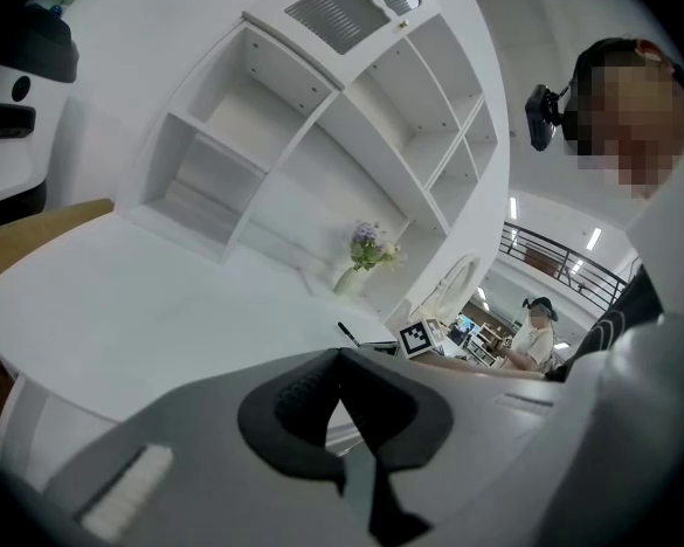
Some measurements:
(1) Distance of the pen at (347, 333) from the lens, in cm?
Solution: 50.1 cm
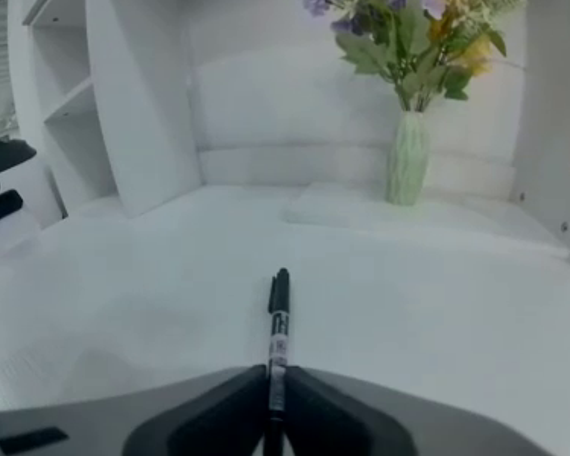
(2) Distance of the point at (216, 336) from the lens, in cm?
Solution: 14.3 cm
